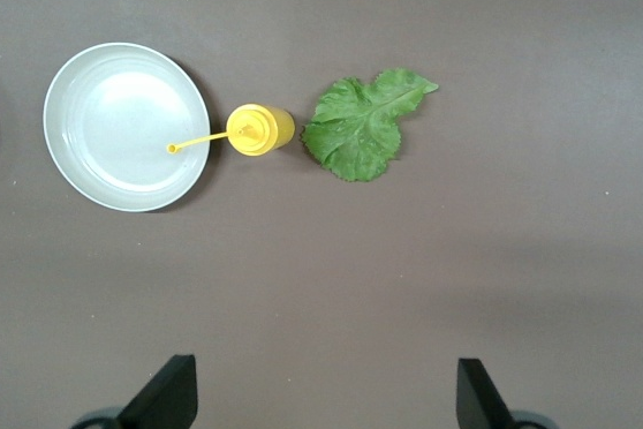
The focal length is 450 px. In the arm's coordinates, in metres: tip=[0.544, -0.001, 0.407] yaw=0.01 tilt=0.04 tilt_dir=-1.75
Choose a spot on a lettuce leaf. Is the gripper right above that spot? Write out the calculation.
Lettuce leaf: pixel (353, 135)
Going straight down, the gripper lands at: (350, 203)
Error right in the image ~ 0.004 m
Error up in the image ~ 0.086 m
Image right, in the arm's axes = (cos(yaw), sin(yaw)) = (cos(0.01), sin(0.01)) = (1.000, 0.010)
Image up, in the arm's axes = (-sin(yaw), cos(yaw)) = (-0.010, 1.000)
Move = error right * image right + error up * image up = 0.004 * (1.000, 0.010) + 0.086 * (-0.010, 1.000) = (0.003, 0.086) m
New position = tip + move = (0.544, -0.001) + (0.003, 0.086) = (0.547, 0.085) m
Length of the move = sqrt(0.003**2 + 0.086**2) = 0.086 m
Lined up (within 0.02 m)? 0.086 >= 0.02, so no
